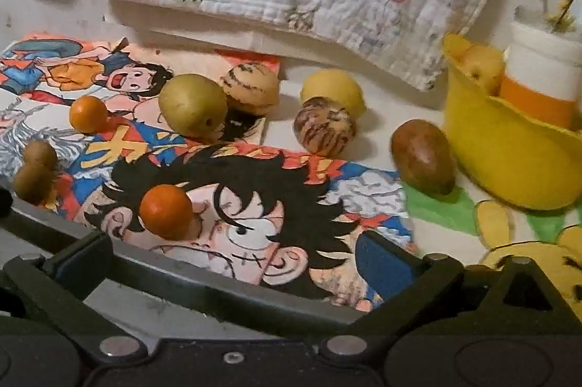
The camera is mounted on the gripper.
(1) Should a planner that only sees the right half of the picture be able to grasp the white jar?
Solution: yes
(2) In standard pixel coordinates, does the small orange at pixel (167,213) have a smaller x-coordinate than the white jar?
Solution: yes
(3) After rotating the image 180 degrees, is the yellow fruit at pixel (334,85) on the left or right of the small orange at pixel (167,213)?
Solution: left
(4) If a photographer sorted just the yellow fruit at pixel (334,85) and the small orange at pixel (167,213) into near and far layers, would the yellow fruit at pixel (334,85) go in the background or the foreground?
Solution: the background
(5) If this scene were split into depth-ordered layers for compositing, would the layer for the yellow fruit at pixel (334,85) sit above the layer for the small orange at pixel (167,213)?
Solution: no
